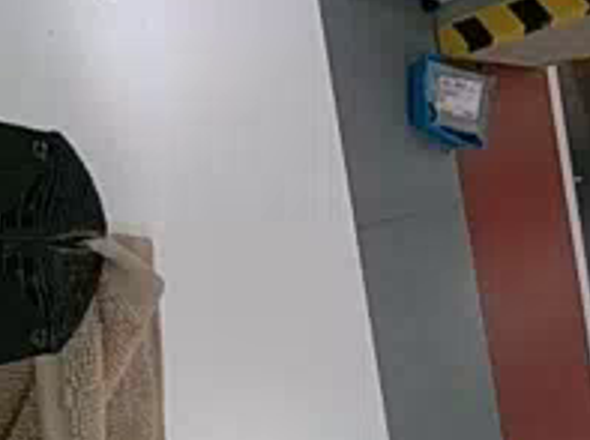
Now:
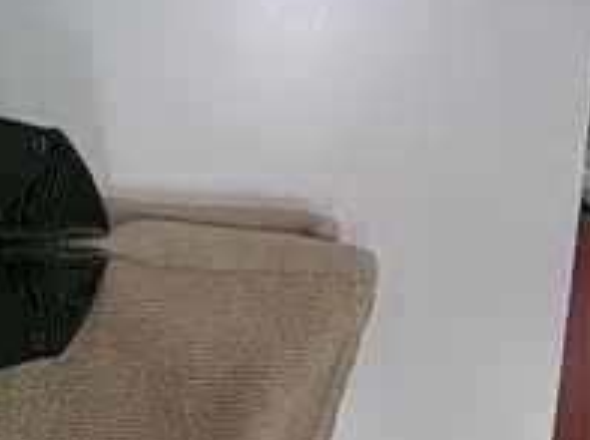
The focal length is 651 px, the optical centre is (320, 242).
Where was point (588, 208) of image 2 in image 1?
[462, 135]
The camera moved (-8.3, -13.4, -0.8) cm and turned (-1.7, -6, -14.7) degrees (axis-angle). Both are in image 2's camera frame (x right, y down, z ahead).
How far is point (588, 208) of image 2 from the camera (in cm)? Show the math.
In image 1: (462, 135)
Lens distortion: small
Without the rotation = (462, 135) rotated by (1.7, 6, 14.7) degrees = (562, 162)
Disparity in y = 162 - 208 = -46 px
Pixels from centre = 162 - 242 = -80 px
Depth = (focal length · move down - pixels from centre · move ahead) / disparity = (651 · (-13.4) - (-80) · (-0.8)) / (-46) = (-8723.4 - 64) / (-46) = -8787.4 / (-46) = 191.0 cm
